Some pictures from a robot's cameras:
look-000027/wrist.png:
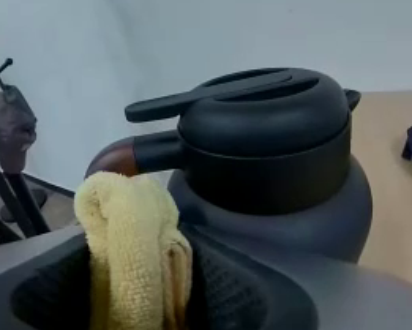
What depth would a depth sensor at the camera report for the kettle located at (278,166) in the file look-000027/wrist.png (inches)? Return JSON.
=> {"estimate_in": 4.2}
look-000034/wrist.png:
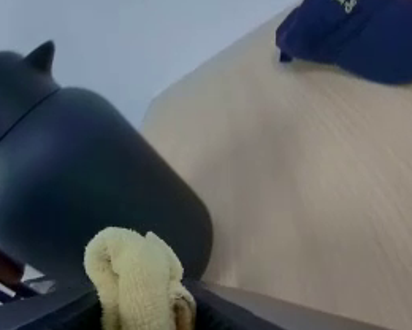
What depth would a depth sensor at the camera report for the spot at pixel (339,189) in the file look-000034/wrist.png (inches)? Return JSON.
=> {"estimate_in": 7.1}
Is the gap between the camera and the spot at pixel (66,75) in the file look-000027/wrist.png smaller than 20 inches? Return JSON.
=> {"estimate": false}
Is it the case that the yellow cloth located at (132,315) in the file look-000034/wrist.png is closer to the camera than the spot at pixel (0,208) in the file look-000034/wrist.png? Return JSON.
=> {"estimate": true}
